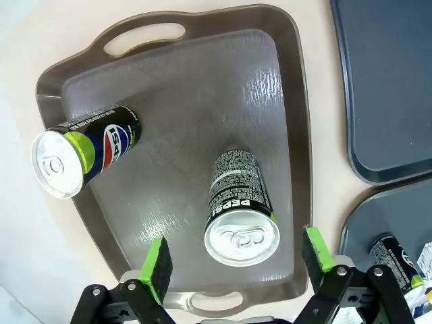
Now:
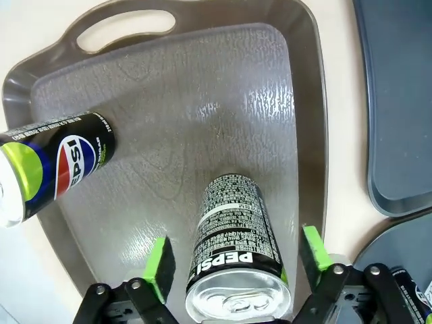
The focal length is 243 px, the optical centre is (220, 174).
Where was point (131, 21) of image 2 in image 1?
[148, 31]
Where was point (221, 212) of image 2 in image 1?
[227, 176]
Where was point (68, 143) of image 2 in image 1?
[109, 130]
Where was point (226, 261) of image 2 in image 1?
[232, 205]
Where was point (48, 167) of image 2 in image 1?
[98, 149]
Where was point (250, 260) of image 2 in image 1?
[248, 204]
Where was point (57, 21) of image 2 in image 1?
[82, 30]
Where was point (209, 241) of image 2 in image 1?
[220, 195]
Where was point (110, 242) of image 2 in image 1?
[135, 212]
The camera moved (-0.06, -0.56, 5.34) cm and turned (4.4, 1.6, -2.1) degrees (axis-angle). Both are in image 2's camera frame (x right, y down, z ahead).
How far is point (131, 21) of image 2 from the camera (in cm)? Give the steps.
Same point in image 1: (148, 31)
Lens distortion: too large to triangulate
Estimated depth ≈ 16.0 cm
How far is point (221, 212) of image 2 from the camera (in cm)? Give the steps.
Same point in image 1: (227, 176)
Lens distortion: small
With the camera's turn undone = (227, 176) rotated by (-4.4, -1.6, 2.1) degrees = (220, 195)
Disparity in y = 195 - 212 = -17 px
Pixels from centre = 195 - 174 = 21 px
Depth = (focal length * move down - pixels from centre * move ahead) / disparity = (243 * (-0.56) - 21 * 5.34) / (-17) = (-136.08 - 112.14) / (-17) = -248.22 / (-17) = 14.6 cm
